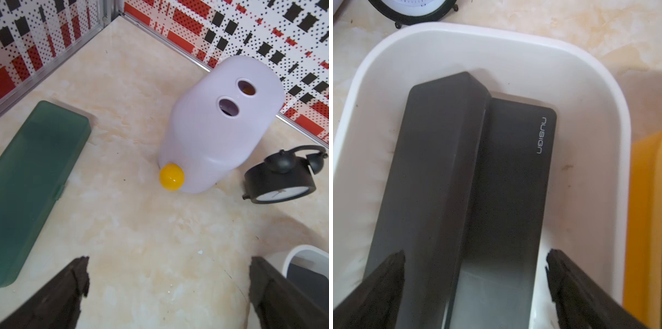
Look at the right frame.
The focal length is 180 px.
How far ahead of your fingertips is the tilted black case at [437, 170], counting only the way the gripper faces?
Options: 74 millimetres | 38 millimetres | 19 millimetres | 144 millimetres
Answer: 38 millimetres
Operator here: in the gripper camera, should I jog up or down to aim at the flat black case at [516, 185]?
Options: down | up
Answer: up
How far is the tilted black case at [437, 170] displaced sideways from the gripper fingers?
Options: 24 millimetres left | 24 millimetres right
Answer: 24 millimetres left
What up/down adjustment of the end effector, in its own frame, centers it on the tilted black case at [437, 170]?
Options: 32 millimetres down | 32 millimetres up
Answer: 32 millimetres up
